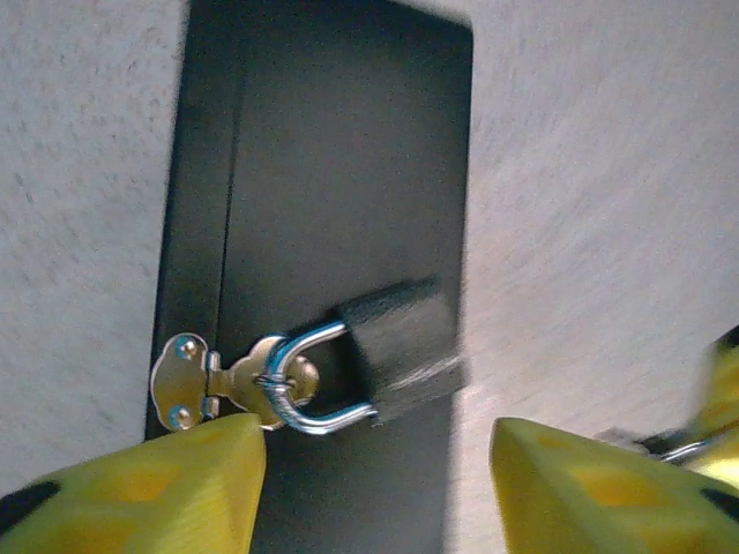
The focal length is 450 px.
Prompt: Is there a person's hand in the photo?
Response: No, there is no hand in view.

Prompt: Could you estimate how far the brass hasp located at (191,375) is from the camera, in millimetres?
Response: Around 107 mm.

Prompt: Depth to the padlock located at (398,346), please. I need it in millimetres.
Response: Approximately 117 mm.

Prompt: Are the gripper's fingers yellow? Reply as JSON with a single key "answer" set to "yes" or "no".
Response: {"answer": "yes"}

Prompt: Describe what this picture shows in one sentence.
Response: A padlock hangs from a brass-coloured hasp on a black box resting on a pale surface, with yellow gripper fingers at the bottom of the view.

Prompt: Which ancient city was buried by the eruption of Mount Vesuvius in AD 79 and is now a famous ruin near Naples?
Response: Pompeii

